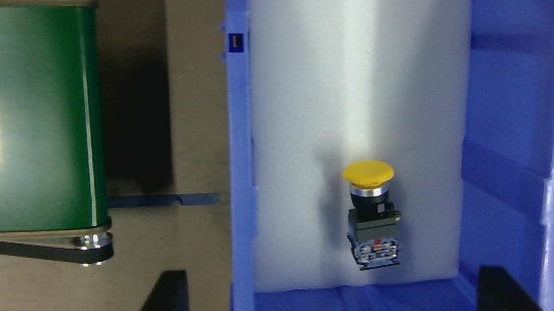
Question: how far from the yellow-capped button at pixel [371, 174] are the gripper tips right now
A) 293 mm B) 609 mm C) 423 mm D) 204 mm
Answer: D)

